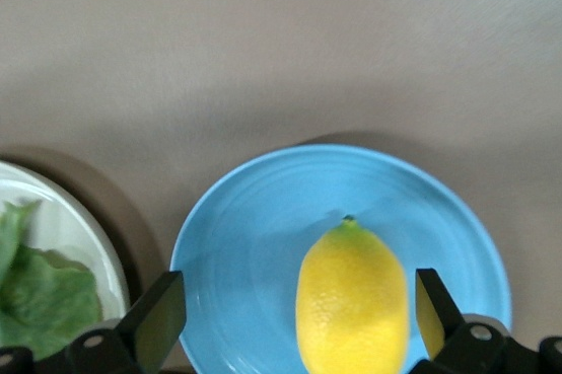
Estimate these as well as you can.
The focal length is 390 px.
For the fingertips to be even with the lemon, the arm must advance 2 cm.
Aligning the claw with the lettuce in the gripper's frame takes 19 cm to the left and 7 cm down.
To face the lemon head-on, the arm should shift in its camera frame down.
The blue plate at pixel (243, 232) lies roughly 10 cm from the fingertips.
